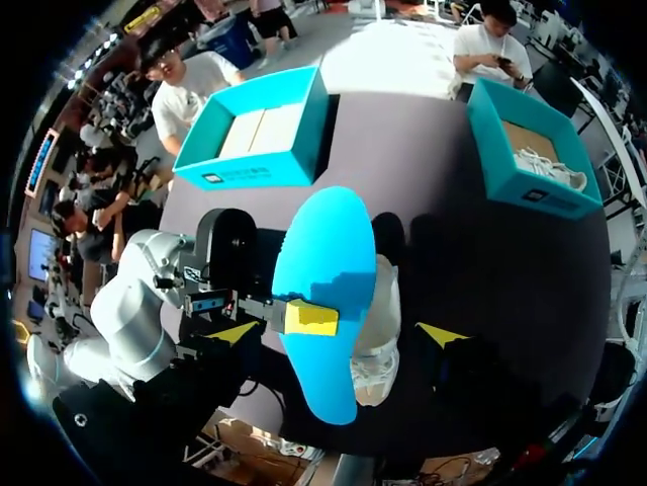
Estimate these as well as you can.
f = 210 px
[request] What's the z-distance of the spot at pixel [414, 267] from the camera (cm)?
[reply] 40.0
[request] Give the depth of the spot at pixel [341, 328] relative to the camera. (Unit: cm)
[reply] 16.0
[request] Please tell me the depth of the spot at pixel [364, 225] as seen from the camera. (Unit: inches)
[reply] 6.5
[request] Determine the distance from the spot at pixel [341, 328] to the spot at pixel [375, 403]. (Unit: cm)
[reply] 26.8
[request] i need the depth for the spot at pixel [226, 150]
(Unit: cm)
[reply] 55.1
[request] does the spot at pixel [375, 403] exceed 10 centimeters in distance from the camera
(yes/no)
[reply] Yes.
